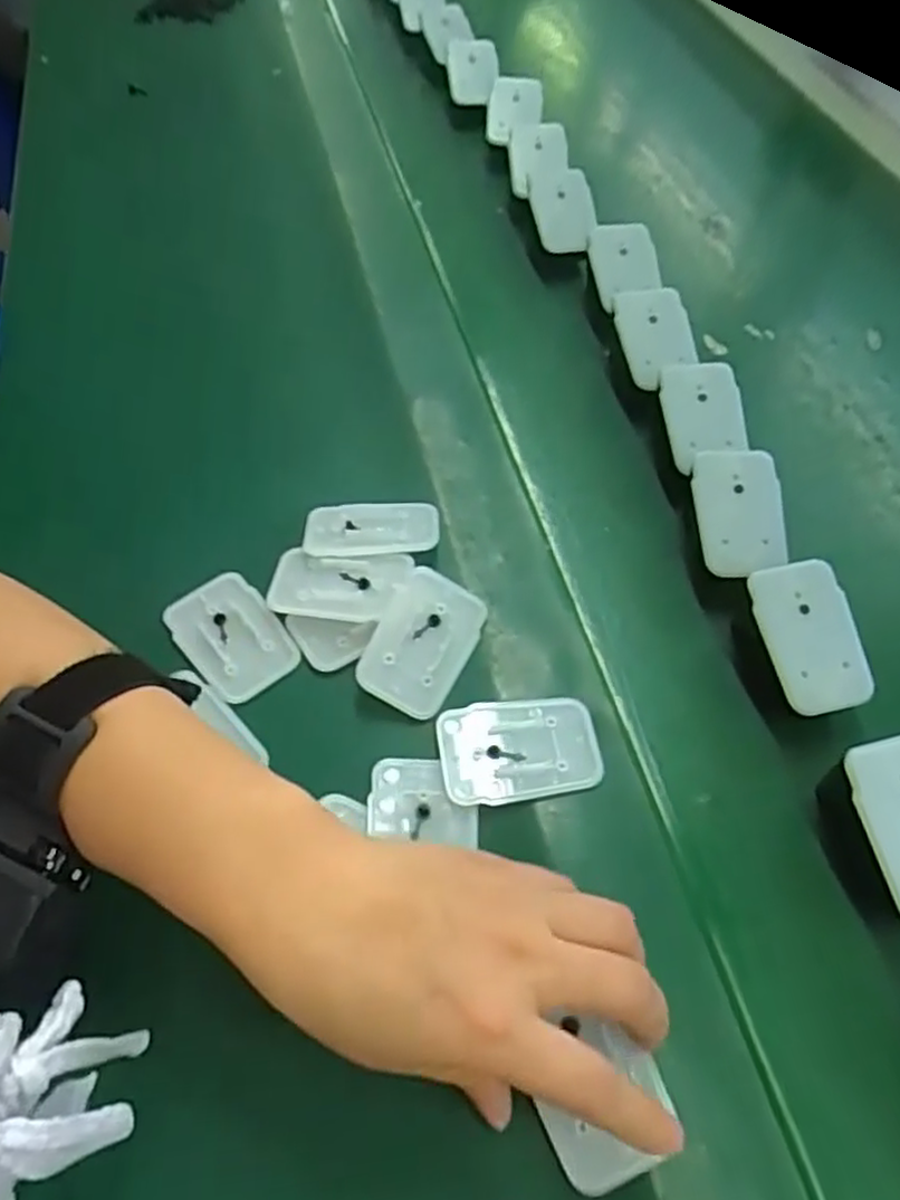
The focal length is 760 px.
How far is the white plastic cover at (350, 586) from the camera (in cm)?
38.1
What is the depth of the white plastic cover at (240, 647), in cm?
37.4
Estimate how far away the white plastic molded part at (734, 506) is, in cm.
38.4
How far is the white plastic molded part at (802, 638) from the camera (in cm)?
34.2
